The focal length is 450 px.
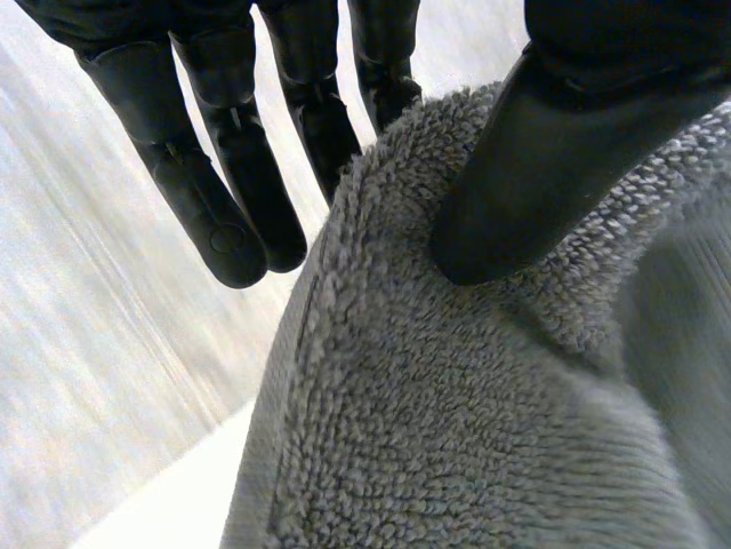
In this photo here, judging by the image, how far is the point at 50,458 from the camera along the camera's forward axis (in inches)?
20.45

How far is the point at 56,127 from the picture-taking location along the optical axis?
57.2 cm

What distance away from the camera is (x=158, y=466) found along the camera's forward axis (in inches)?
22.89

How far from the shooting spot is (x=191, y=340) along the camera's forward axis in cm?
62.9

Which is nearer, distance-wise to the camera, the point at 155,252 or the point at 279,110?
the point at 155,252

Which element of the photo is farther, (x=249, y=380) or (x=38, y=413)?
(x=249, y=380)

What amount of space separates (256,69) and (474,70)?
21.65 inches

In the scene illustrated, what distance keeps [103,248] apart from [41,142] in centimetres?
15.0

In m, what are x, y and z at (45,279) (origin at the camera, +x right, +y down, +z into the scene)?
(-0.392, 0.002, 0.542)

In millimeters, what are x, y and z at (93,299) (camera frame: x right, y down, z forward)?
(-349, 27, 568)

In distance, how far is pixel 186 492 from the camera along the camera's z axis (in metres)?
0.508

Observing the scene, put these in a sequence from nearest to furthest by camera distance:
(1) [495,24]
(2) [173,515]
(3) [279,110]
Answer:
(2) [173,515]
(3) [279,110]
(1) [495,24]

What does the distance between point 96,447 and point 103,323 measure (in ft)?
0.502

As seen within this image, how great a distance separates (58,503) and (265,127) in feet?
1.952

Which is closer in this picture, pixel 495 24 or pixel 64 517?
pixel 64 517

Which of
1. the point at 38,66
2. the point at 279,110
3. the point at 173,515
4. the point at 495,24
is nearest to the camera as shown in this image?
the point at 173,515

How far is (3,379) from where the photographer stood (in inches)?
19.91

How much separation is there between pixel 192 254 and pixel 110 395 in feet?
0.701

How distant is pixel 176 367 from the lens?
61.3 cm

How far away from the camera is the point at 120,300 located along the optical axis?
586 millimetres

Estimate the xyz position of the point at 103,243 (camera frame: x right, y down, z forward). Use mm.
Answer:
(-345, -46, 584)

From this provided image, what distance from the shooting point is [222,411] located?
639 millimetres

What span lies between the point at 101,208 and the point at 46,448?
0.985ft
